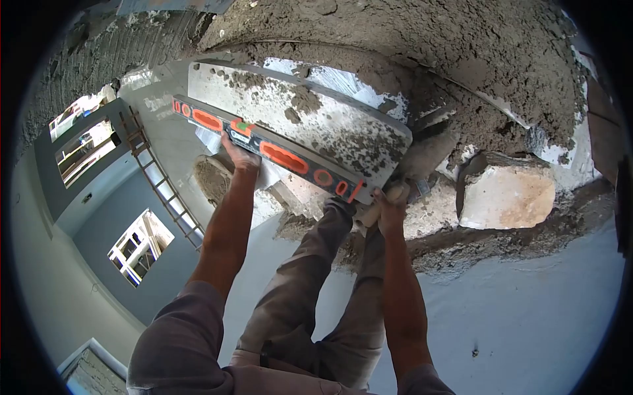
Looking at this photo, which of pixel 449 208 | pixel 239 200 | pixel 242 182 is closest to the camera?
pixel 239 200

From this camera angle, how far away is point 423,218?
0.77 m

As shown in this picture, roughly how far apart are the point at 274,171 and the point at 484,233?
2.736 ft

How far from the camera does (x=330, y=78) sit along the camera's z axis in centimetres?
38.7

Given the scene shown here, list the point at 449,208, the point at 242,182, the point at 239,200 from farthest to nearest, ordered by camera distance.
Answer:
the point at 449,208 > the point at 242,182 > the point at 239,200

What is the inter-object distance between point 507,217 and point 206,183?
104.4 cm

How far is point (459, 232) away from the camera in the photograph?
681mm

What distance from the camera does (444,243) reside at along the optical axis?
0.70m

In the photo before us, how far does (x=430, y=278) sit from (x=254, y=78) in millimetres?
801

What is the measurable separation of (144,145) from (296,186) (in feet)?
17.46

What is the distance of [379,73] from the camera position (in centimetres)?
29.6

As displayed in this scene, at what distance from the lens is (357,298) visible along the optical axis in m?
0.47

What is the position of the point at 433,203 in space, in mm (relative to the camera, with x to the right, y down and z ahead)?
(442, -10, 719)

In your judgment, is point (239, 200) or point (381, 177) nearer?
point (239, 200)

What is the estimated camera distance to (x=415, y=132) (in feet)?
1.38

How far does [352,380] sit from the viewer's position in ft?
1.06

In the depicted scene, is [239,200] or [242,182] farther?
[242,182]

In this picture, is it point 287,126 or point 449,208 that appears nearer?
point 287,126

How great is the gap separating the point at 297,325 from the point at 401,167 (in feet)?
1.45

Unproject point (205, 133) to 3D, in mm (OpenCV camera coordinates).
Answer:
(-511, -317, 743)

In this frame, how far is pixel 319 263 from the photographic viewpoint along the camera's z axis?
1.915 feet

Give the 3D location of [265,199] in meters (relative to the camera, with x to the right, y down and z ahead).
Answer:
(-0.825, -0.093, 2.875)

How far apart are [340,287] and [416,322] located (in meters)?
0.59
